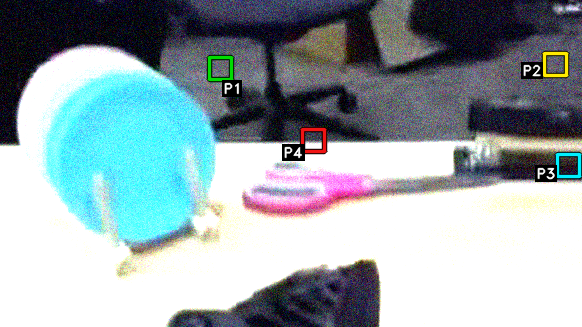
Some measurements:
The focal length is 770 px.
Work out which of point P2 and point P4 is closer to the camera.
point P4
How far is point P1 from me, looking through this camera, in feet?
10
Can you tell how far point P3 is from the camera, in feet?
2
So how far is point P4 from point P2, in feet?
4
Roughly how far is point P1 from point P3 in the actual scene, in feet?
8
